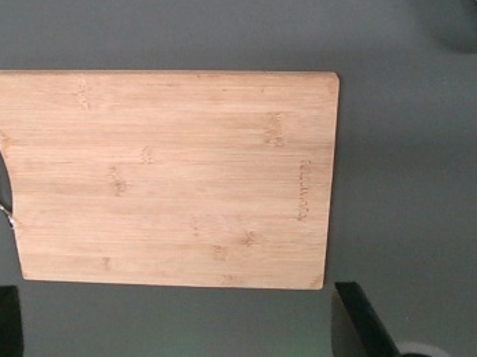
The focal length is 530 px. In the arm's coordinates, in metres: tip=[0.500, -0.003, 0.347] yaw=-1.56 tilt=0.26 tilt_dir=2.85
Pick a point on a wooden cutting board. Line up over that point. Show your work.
Wooden cutting board: at (154, 179)
Going straight down, the gripper lands at: (229, 57)
Error right in the image ≈ -0.075 m
Error up in the image ≈ -0.120 m
Image right, in the arm's axes = (cos(yaw), sin(yaw)) = (cos(-1.56), sin(-1.56)) = (0.011, -1.000)
Image up, in the arm's axes = (-sin(yaw), cos(yaw)) = (1.000, 0.011)
Move = error right × image right + error up × image up = -0.075 × (0.011, -1.000) + (-0.120) × (1.000, 0.011) = (-0.121, 0.074) m
New position = tip + move = (0.500, -0.003) + (-0.121, 0.074) = (0.379, 0.071) m
Distance to move = √((-0.121)² + 0.074²) = 0.142 m
Lined up before the move (within 0.02 m)? 0.142 ≥ 0.02, so no
